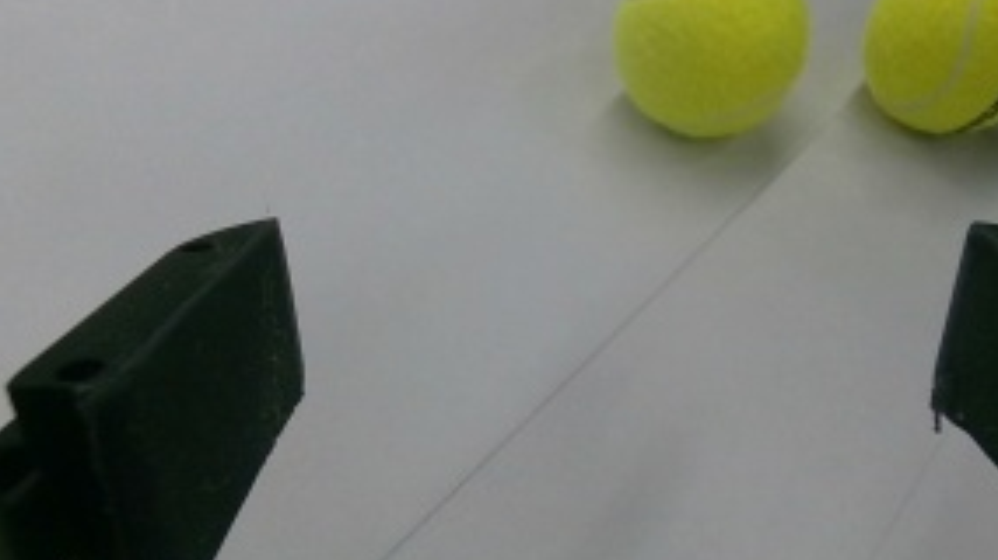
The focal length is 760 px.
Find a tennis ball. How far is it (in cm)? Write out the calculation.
Location: (712, 15)
Edges: (618, 35), (807, 35)
Span in the image = 807 − 618 = 189 px
Actual span ≈ 6.1 cm
Distance from the camera = focal length × actual span ÷ span in the image = 760 × 6.1 ÷ 189 = 24.5 cm
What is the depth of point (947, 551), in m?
0.197
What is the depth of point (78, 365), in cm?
6.6
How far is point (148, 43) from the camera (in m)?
0.294
